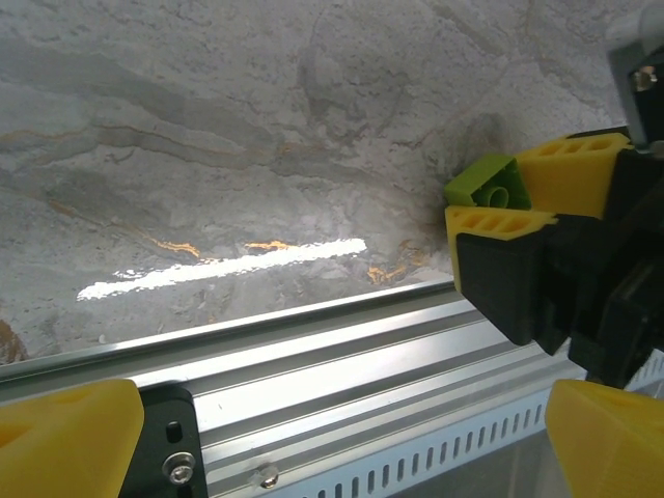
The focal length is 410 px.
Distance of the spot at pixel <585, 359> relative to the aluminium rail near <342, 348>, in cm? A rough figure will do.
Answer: I'd say 11 centimeters.
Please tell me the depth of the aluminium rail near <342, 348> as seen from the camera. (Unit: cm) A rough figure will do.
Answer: About 21 centimeters from the camera.
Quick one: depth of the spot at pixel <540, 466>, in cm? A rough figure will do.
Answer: Roughly 33 centimeters from the viewpoint.
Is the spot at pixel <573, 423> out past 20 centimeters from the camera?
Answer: no
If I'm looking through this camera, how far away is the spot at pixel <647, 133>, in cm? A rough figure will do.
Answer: The depth is 11 centimeters.
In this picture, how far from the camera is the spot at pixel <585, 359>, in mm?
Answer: 142 millimeters or so.
